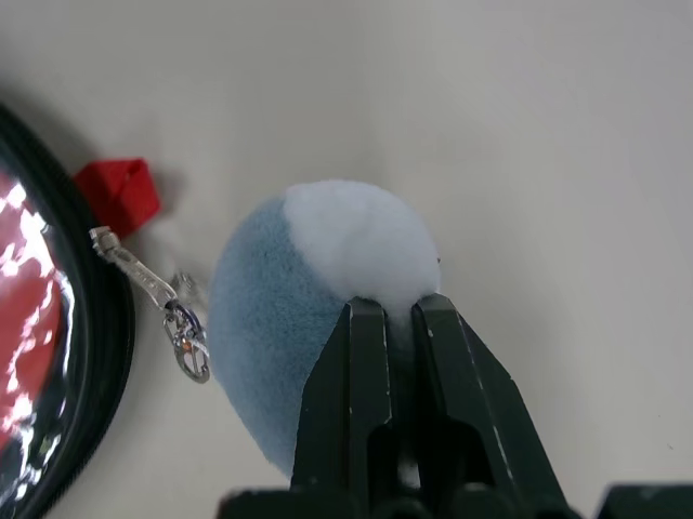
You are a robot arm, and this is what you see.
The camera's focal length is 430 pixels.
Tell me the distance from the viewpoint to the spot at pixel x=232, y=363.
It's about 10.5 centimetres away.

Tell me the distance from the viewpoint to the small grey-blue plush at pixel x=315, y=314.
It's about 9.4 centimetres away.

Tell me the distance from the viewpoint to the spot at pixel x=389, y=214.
It's about 10.0 centimetres away.

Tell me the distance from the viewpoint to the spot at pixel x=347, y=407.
It's about 6.4 centimetres away.

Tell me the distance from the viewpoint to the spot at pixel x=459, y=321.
It's about 8.0 centimetres away.

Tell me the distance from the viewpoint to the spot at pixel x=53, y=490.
It's about 14.4 centimetres away.

